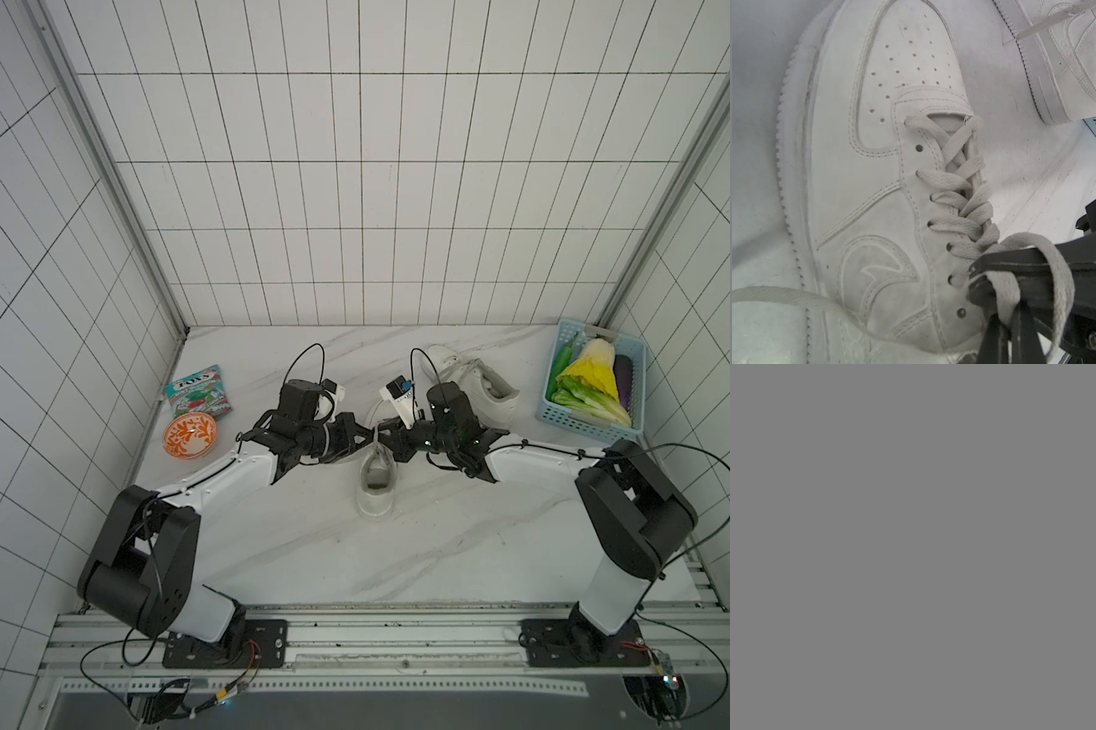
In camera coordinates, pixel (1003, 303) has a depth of 8.1cm.
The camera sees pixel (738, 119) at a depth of 16.0cm.
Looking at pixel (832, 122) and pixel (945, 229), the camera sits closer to pixel (945, 229).
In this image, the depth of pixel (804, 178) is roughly 14.8cm.
